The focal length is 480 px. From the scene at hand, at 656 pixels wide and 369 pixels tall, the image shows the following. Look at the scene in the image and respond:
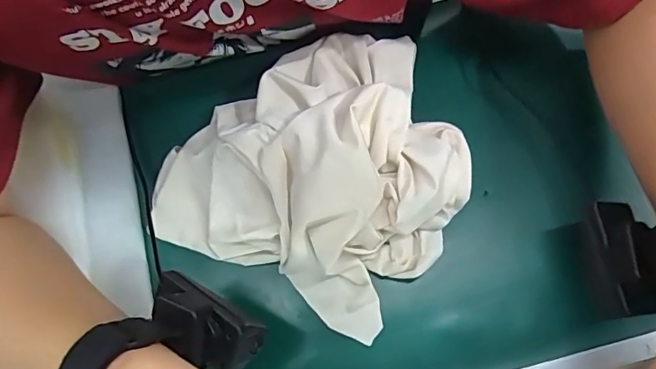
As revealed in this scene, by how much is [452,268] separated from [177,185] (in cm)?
21.9

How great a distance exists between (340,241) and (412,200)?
0.056m

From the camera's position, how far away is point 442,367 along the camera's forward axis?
33.1cm

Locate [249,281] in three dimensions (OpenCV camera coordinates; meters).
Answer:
(-0.059, 0.072, 0.354)

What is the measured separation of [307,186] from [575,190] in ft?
0.689

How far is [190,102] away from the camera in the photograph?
1.381ft

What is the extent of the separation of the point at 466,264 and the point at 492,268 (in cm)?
1.9

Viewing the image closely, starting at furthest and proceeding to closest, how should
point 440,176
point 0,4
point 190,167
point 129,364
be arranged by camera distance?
point 190,167, point 440,176, point 0,4, point 129,364

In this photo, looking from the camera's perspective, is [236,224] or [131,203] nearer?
[236,224]

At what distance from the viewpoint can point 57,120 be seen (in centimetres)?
37.6

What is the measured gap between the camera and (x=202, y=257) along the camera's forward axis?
1.187 ft

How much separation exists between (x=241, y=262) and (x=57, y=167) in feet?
0.531

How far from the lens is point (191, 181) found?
14.38 inches

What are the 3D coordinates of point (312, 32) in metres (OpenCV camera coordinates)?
(-0.013, -0.122, 0.380)

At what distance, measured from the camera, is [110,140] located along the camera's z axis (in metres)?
0.388

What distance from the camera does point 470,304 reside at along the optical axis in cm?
34.9

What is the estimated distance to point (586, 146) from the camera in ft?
1.224

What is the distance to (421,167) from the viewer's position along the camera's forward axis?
0.326 metres

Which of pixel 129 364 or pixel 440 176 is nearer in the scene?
pixel 129 364

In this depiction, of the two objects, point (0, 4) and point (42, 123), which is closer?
point (0, 4)

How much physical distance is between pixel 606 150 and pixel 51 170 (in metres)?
0.430

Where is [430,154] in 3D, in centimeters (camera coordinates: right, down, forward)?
(7.0, -2.1, 32.6)

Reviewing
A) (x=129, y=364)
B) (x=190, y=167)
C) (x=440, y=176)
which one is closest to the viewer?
(x=129, y=364)
